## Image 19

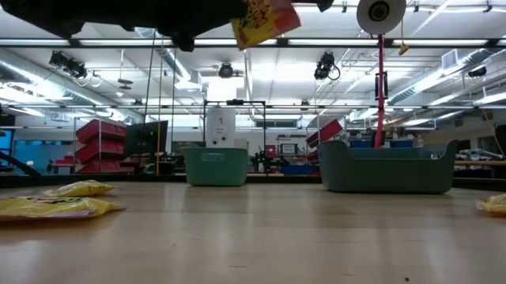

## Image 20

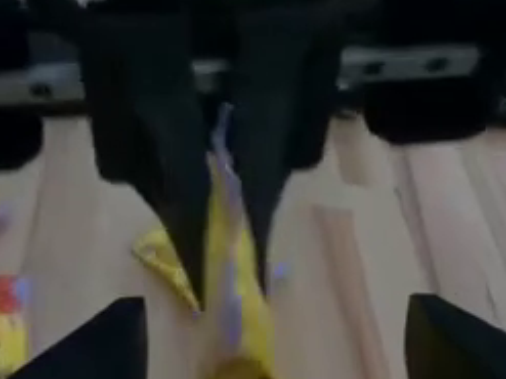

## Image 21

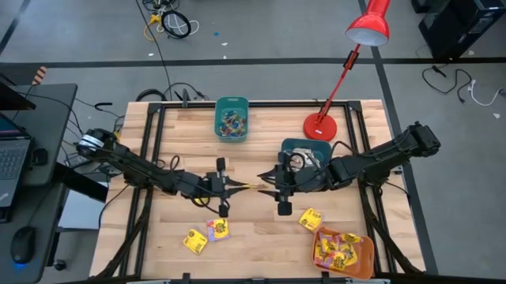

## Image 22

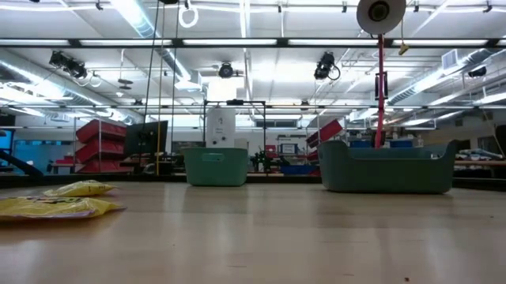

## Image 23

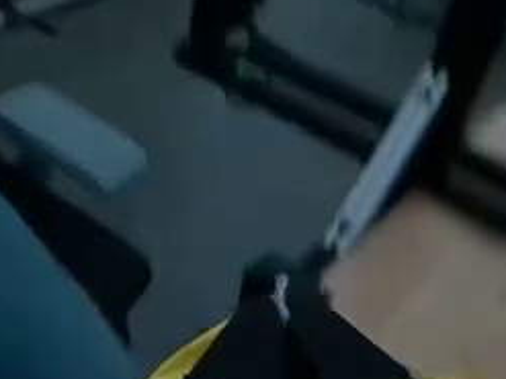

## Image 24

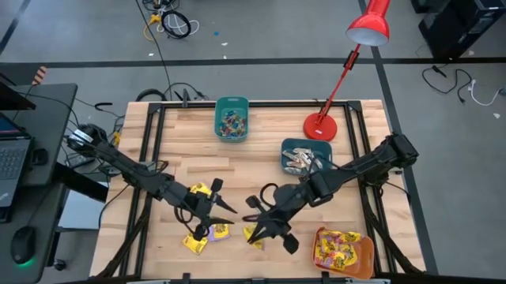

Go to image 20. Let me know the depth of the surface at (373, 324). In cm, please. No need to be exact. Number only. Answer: 44
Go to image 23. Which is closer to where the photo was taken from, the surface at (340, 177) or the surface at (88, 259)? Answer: surface at (88, 259)
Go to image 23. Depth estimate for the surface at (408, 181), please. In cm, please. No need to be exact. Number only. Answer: 56
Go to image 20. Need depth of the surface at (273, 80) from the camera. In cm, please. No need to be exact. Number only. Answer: 18
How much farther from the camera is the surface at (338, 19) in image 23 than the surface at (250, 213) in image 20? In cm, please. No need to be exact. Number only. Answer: 265
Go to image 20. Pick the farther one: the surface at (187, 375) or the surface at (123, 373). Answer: surface at (187, 375)
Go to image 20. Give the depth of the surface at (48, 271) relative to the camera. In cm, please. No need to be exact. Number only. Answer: 41
